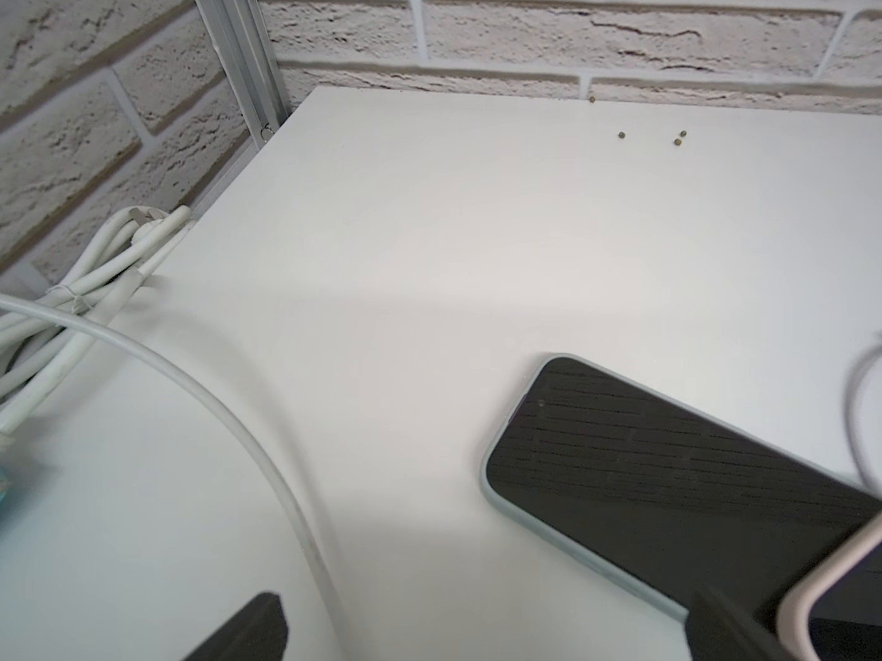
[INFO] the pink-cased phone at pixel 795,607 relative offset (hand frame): Right by 9.5 cm / down by 3.5 cm / forward by 2.3 cm.
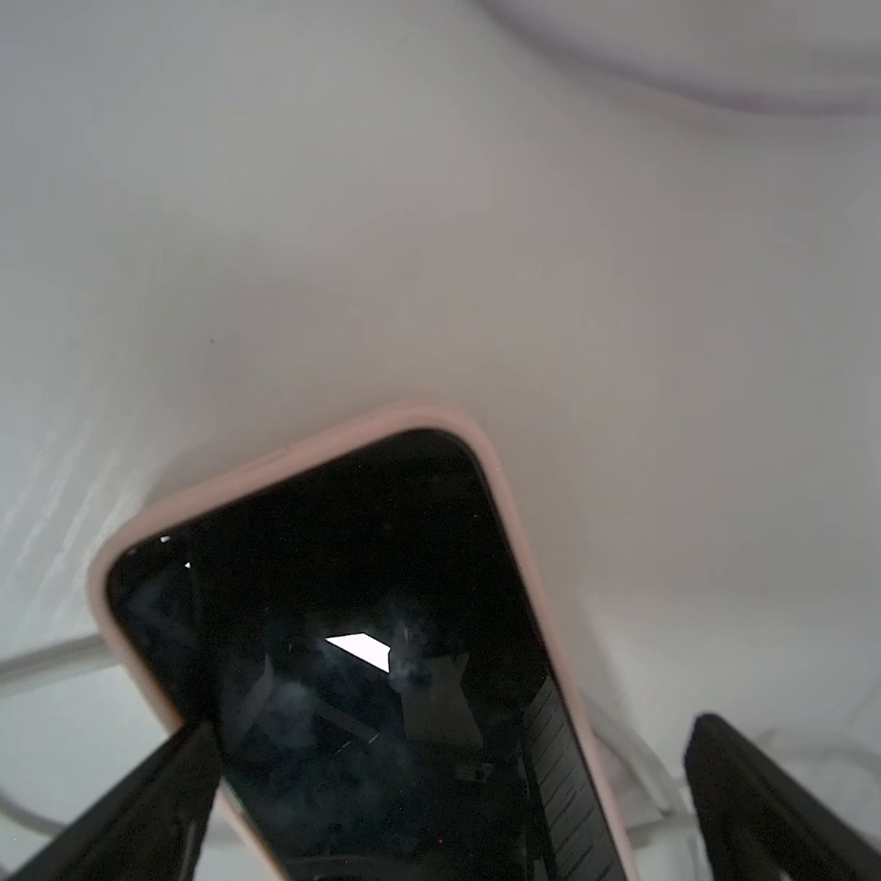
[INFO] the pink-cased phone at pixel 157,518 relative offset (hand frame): Left by 5.7 cm / up by 3.6 cm / forward by 1.5 cm.
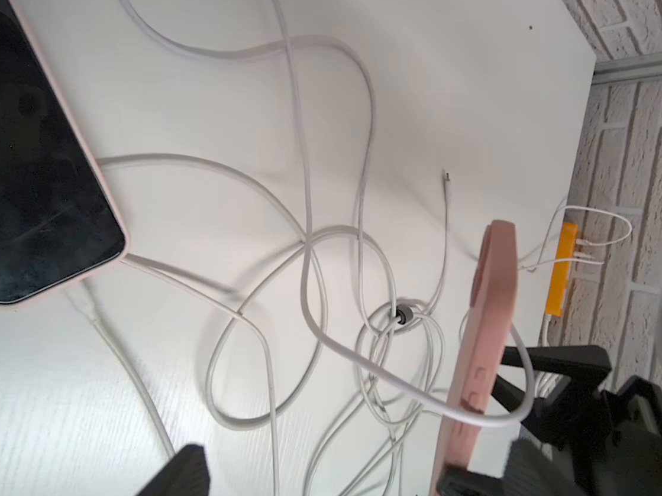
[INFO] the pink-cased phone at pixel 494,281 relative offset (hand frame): Right by 5.2 cm / up by 0.0 cm / forward by 6.7 cm.
